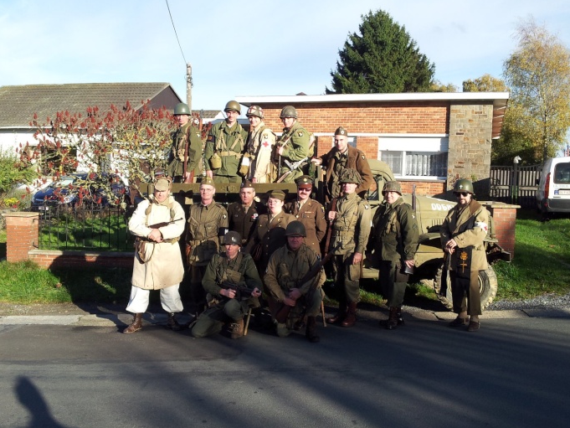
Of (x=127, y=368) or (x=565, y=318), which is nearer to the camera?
(x=127, y=368)

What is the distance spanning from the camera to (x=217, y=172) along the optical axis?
8.54 metres

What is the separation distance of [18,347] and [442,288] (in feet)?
17.4

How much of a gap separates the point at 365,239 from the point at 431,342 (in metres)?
1.49

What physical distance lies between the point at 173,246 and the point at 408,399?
11.9 ft

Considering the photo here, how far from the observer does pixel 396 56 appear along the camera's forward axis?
112 ft

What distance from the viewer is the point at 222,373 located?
5463 millimetres

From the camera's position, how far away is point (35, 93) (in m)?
30.2

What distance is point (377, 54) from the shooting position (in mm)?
33975

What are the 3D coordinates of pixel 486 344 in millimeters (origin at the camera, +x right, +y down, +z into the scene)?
(2179, 1409, 6327)

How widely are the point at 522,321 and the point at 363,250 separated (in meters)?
2.27

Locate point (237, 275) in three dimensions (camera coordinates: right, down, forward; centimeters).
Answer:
(-56, 72, 684)

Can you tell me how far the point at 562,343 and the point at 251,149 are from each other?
4.71m

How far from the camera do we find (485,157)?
16.5 metres

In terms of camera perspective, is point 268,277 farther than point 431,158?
No

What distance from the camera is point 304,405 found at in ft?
15.1

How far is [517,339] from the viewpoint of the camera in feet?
21.4

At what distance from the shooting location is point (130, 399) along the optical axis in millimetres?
4828

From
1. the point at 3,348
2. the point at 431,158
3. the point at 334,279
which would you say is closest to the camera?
the point at 3,348

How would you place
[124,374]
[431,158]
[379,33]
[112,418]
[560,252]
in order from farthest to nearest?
[379,33] → [431,158] → [560,252] → [124,374] → [112,418]

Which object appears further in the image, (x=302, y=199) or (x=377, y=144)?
(x=377, y=144)

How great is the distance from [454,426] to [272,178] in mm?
5031

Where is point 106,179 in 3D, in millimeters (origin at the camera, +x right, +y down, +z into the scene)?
(-3965, -764, 12863)
